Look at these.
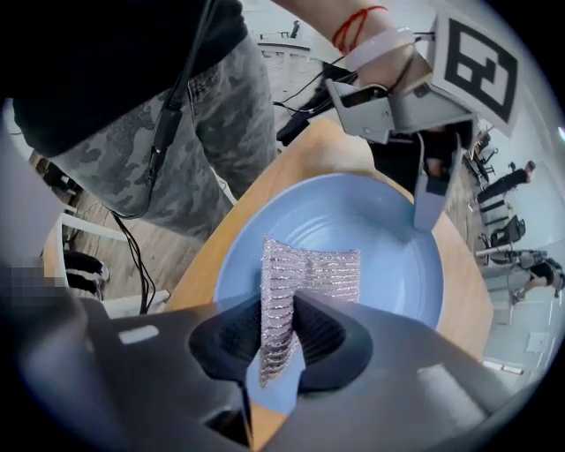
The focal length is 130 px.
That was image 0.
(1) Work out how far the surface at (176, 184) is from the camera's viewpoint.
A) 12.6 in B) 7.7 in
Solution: B
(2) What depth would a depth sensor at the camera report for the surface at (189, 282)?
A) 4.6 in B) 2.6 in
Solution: A
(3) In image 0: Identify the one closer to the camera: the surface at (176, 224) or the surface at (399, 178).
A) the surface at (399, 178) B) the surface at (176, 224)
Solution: A
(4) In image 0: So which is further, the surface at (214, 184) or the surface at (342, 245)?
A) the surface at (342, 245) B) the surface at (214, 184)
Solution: B
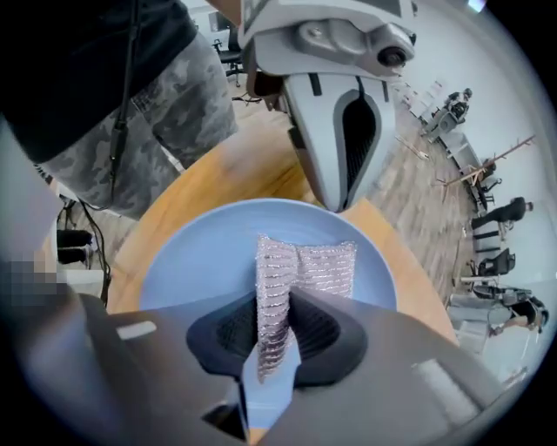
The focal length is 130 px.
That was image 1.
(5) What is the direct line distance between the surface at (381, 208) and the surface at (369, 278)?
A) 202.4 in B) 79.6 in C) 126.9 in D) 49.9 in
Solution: D
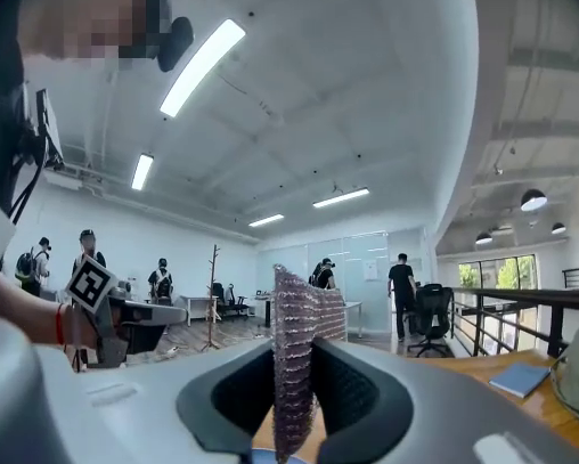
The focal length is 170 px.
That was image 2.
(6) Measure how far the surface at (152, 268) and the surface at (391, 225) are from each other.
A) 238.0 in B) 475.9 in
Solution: A
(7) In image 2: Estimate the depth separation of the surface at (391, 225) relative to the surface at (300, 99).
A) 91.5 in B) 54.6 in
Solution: B
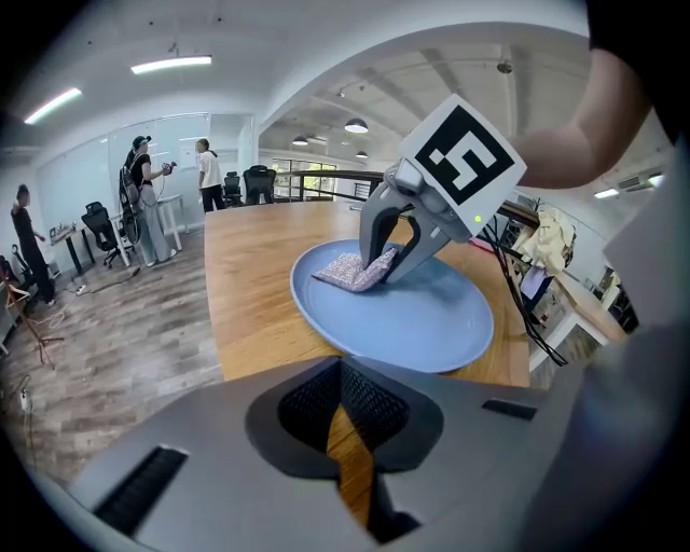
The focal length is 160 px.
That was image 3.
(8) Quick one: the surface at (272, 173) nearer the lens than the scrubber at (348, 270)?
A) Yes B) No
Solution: B
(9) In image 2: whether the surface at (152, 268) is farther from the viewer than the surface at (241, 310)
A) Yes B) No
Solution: B
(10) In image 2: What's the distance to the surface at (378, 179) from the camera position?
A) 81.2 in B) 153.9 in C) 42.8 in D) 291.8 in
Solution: B
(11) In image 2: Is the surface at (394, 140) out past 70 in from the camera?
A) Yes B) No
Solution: A
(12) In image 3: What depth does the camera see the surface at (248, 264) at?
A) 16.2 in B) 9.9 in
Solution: B
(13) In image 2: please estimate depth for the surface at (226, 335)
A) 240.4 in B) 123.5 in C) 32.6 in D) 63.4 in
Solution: B
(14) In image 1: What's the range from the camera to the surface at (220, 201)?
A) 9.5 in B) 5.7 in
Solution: B
